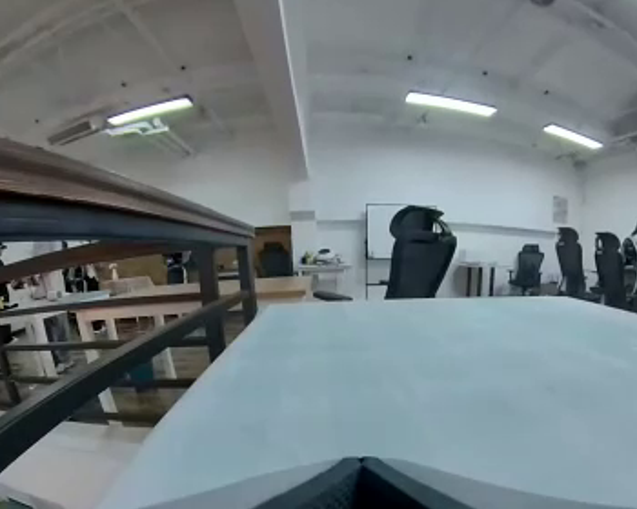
Q: Compare the depth of pixel (350, 95) and pixel (577, 200); which is closer to the camera?
A: pixel (350, 95)
Q: Could you estimate how far pixel (297, 228) is from the camera (feet)?
A: 15.4 feet
Q: does pixel (508, 159) exceed 30 feet in distance from the camera
A: nope
Q: Range to pixel (224, 97) (feet)?
A: 12.7 feet
Q: What distance is pixel (506, 284) from the camera at (feet)?
A: 15.1 feet
Q: Could you estimate how far pixel (428, 344) is from the camera (feet)?
A: 1.1 feet
